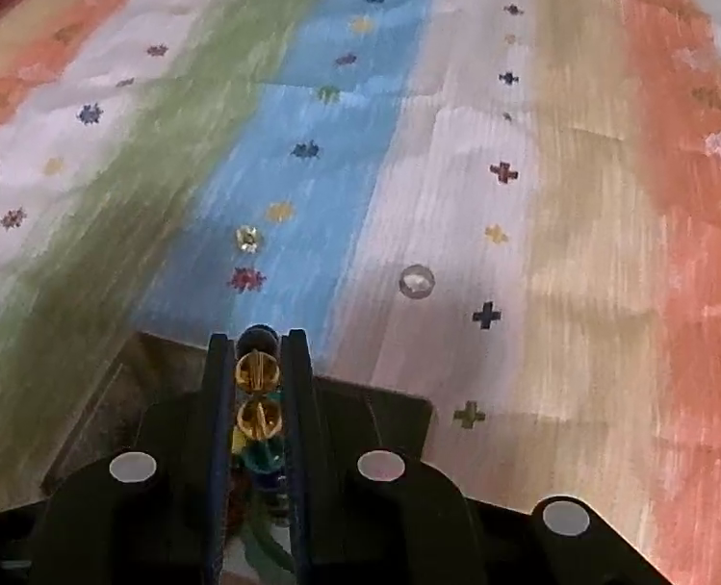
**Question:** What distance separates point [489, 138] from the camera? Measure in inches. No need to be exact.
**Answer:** That's 16 inches.

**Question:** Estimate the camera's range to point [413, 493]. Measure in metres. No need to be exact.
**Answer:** Estimated at 0.08 metres.

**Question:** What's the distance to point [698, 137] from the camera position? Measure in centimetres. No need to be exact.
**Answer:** The depth is 40 centimetres.

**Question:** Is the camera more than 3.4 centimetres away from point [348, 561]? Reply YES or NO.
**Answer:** YES

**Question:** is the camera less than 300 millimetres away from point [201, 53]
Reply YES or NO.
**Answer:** NO

